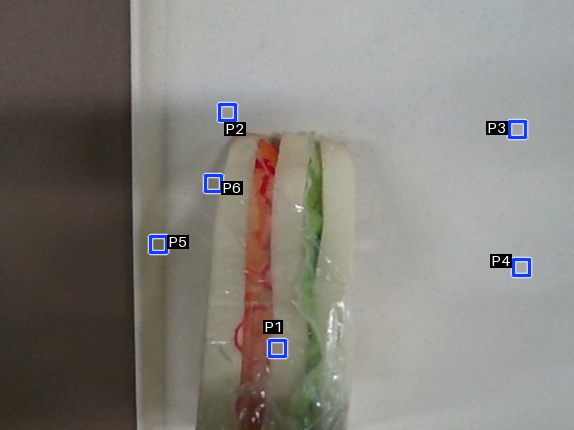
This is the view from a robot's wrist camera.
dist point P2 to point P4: 15 centimetres
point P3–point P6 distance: 13 centimetres
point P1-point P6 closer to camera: Point P1
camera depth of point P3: 22 centimetres
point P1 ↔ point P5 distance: 9 centimetres
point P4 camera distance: 23 centimetres
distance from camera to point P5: 22 centimetres
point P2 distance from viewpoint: 21 centimetres
